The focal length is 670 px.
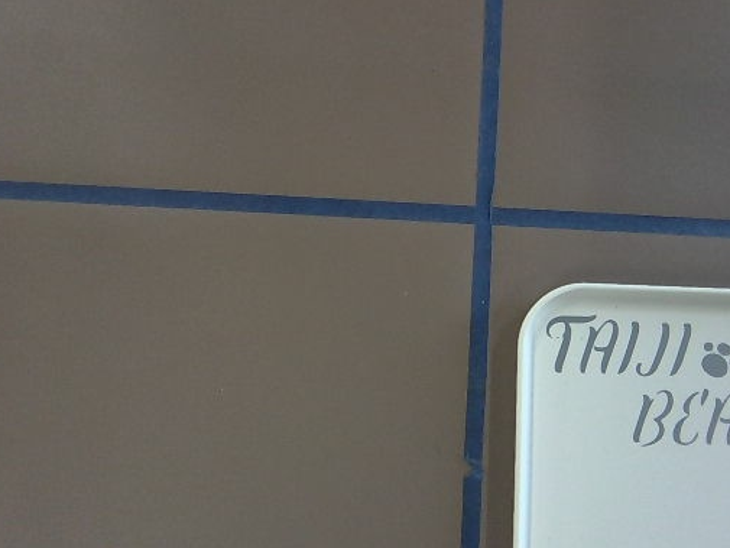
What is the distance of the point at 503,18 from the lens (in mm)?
370

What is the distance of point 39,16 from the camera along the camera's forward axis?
0.37m

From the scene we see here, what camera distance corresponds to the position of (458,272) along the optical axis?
0.36 meters

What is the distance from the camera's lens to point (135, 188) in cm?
36.8

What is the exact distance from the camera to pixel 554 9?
0.37m

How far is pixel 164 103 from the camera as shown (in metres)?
0.37

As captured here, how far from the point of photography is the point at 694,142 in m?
0.37

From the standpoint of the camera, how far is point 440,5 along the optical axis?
37.0cm

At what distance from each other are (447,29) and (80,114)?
207 mm

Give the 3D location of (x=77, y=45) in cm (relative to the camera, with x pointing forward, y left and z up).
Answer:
(37.1, 15.8, 12.6)

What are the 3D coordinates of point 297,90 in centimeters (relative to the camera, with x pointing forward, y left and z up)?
(36.9, 3.7, 10.1)

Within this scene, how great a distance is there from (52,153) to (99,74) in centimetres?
5.0

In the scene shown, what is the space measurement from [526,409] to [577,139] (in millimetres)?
150

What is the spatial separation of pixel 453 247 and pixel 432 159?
0.05 metres

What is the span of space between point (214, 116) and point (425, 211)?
0.416 feet

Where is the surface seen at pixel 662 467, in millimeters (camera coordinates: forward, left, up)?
(357, -159, -103)

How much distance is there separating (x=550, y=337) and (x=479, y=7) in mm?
186

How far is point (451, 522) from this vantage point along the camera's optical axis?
1.179 ft
